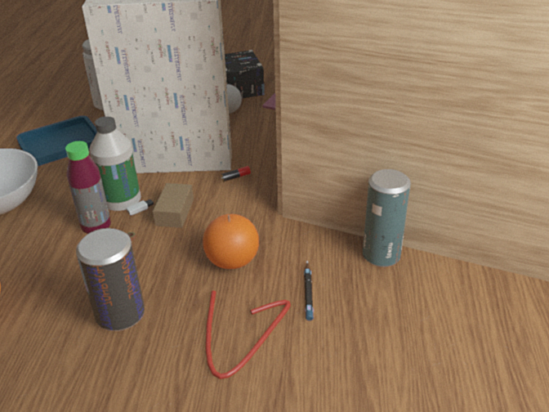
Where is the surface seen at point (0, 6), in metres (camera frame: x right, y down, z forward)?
(-0.802, -0.585, 1.788)

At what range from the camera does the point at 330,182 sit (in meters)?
0.897

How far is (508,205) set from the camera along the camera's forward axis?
807 millimetres

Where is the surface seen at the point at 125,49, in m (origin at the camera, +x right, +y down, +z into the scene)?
(-0.227, -0.238, 0.939)

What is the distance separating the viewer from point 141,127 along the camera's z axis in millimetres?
1023

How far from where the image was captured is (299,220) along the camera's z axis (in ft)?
3.155

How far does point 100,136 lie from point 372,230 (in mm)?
427

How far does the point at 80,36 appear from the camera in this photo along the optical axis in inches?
62.35

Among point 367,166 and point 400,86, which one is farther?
point 367,166

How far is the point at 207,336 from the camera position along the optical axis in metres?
0.774

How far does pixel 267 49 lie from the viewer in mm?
1481

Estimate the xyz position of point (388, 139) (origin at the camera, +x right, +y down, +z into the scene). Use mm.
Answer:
(148, -87, 819)

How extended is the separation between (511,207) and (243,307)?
0.368 meters

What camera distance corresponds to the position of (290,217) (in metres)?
0.965

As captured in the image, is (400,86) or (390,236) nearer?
(400,86)

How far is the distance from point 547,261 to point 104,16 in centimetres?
70.7

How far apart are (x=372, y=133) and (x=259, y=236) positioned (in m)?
0.234

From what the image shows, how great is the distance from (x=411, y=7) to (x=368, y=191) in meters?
0.235

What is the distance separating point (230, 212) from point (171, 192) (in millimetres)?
98

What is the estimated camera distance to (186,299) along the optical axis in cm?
83.3
